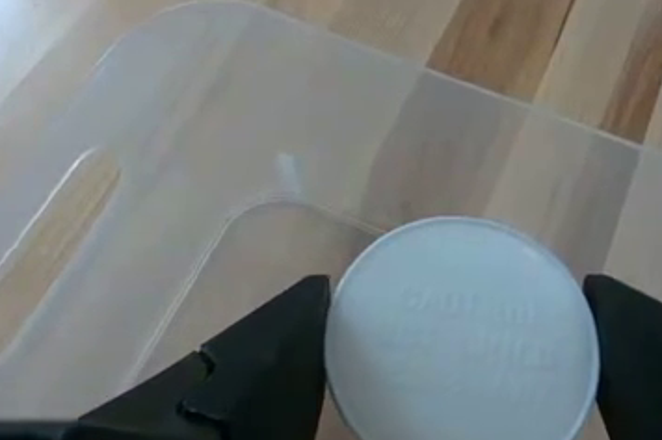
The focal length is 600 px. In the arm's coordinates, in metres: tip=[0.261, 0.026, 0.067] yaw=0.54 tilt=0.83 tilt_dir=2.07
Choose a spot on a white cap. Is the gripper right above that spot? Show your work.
White cap: at (462, 327)
Where the gripper would land: (465, 306)
Offset right in the picture ~ -0.002 m
Offset up in the picture ~ -0.008 m
Picture right, in the arm's axes = (cos(yaw), sin(yaw)) = (cos(0.54), sin(0.54)) = (0.858, 0.514)
Picture up, in the arm's axes = (-sin(yaw), cos(yaw)) = (-0.514, 0.858)
Move = offset right * picture right + offset up * picture up = -0.002 * (0.858, 0.514) + (-0.008) * (-0.514, 0.858) = (0.002, -0.008) m
New position = tip + move = (0.261, 0.026) + (0.002, -0.008) = (0.263, 0.018) m
Distance to move = sqrt(0.002**2 + (-0.008)**2) = 0.008 m
Lined up (within 0.02 m)? 0.008 < 0.02, so yes
